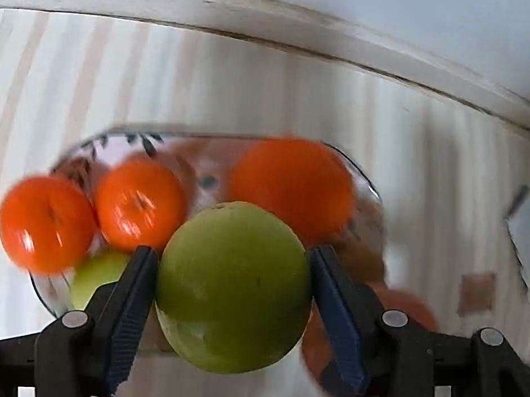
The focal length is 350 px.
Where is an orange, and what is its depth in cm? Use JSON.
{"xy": [296, 179], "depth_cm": 21.0}
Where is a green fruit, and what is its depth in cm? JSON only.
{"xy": [234, 275], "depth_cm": 9.5}
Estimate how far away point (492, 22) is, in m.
0.230
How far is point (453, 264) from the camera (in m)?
0.315
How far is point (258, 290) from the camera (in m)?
0.095
